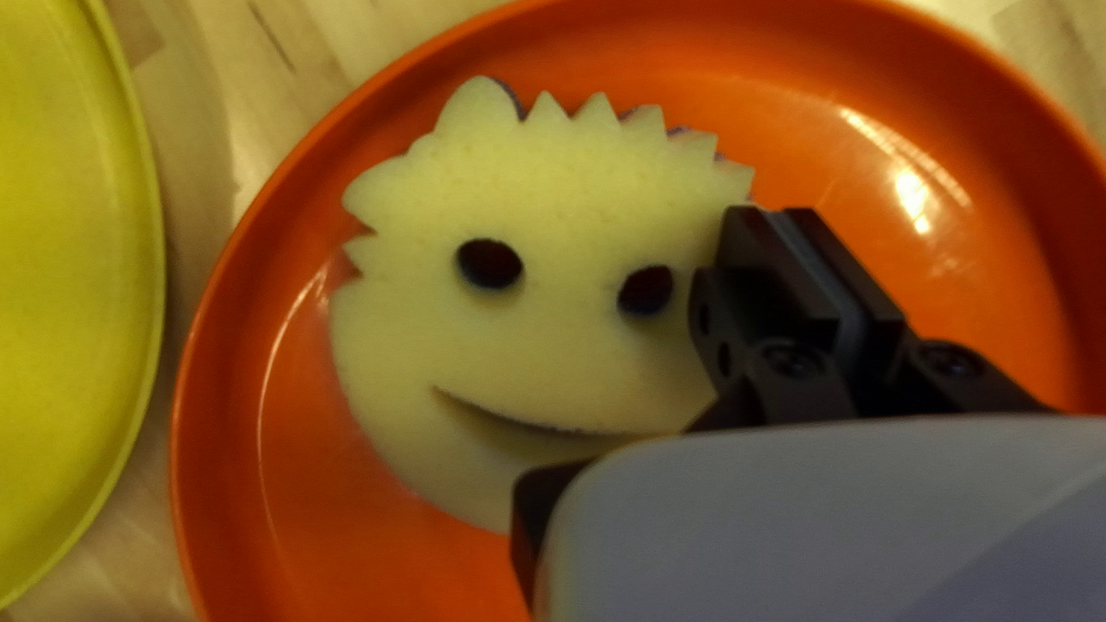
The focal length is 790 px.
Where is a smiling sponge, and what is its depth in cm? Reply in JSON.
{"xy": [515, 352], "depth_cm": 17.6}
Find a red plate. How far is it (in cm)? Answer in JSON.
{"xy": [892, 129], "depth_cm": 19.5}
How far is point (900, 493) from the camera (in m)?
0.072
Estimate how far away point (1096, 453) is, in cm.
7.6
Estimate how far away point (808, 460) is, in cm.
7.6
